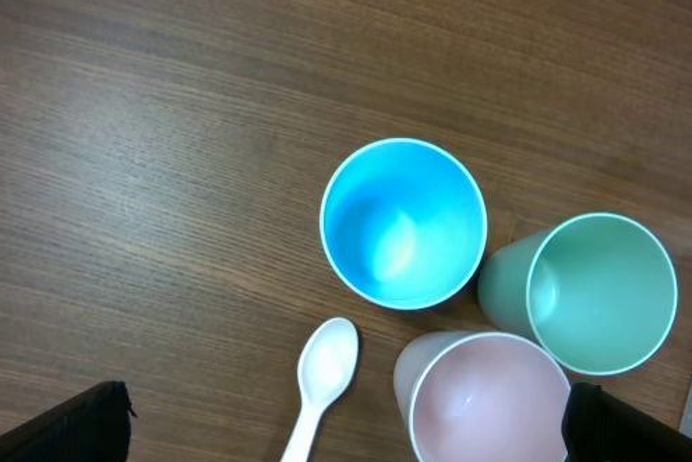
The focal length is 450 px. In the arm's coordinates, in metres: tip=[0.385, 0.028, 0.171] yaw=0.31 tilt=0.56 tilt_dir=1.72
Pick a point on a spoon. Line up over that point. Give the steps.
Spoon: at (328, 356)
Where the gripper would land: (317, 329)
Error right in the picture ≈ 0.007 m
Error up in the picture ≈ -0.016 m
Picture right, in the arm's axes = (cos(yaw), sin(yaw)) = (cos(0.31), sin(0.31)) = (0.952, 0.305)
Picture up, in the arm's axes = (-sin(yaw), cos(yaw)) = (-0.305, 0.952)
Move = error right × picture right + error up × picture up = 0.007 × (0.952, 0.305) + (-0.016) × (-0.305, 0.952) = (0.012, -0.013) m
Goal = tip + move = (0.385, 0.028) + (0.012, -0.013) = (0.397, 0.015) m
Length of the move = √(0.012² + (-0.013)²) = 0.018 m
Lined up before moving (within 0.02 m)? 0.018 < 0.02, so yes
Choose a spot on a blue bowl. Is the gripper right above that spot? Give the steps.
Blue bowl: at (402, 205)
Where the gripper would land: (317, 329)
Error right in the picture ≈ 0.050 m
Error up in the picture ≈ 0.075 m
Picture right, in the arm's axes = (cos(yaw), sin(yaw)) = (cos(0.31), sin(0.31)) = (0.952, 0.305)
Picture up, in the arm's axes = (-sin(yaw), cos(yaw)) = (-0.305, 0.952)
Move = error right × picture right + error up × picture up = 0.050 × (0.952, 0.305) + 0.075 × (-0.305, 0.952) = (0.025, 0.087) m
Goal = tip + move = (0.385, 0.028) + (0.025, 0.087) = (0.410, 0.115) m
Length of the move = √(0.025² + 0.087²) = 0.091 m
Lined up (within 0.02 m)? 0.091 ≥ 0.02, so no
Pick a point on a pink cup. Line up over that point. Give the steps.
Pink cup: at (480, 381)
Where the gripper would land: (317, 329)
Error right in the picture ≈ 0.091 m
Error up in the picture ≈ -0.027 m
Picture right, in the arm's axes = (cos(yaw), sin(yaw)) = (cos(0.31), sin(0.31)) = (0.952, 0.305)
Picture up, in the arm's axes = (-sin(yaw), cos(yaw)) = (-0.305, 0.952)
Move = error right × picture right + error up × picture up = 0.091 × (0.952, 0.305) + (-0.027) × (-0.305, 0.952) = (0.095, 0.002) m
Goal = tip + move = (0.385, 0.028) + (0.095, 0.002) = (0.480, 0.030) m
Length of the move = √(0.095² + 0.002²) = 0.095 m
Lined up before moving (within 0.02 m)? 0.095 ≥ 0.02, so no
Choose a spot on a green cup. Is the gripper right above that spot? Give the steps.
Green cup: at (579, 284)
Where the gripper would land: (317, 329)
Error right in the picture ≈ 0.158 m
Error up in the picture ≈ 0.028 m
Picture right, in the arm's axes = (cos(yaw), sin(yaw)) = (cos(0.31), sin(0.31)) = (0.952, 0.305)
Picture up, in the arm's axes = (-sin(yaw), cos(yaw)) = (-0.305, 0.952)
Move = error right × picture right + error up × picture up = 0.158 × (0.952, 0.305) + 0.028 × (-0.305, 0.952) = (0.142, 0.075) m
Goal = tip + move = (0.385, 0.028) + (0.142, 0.075) = (0.527, 0.103) m
Length of the move = √(0.142² + 0.075²) = 0.161 m
Lined up (within 0.02 m)? 0.161 ≥ 0.02, so no
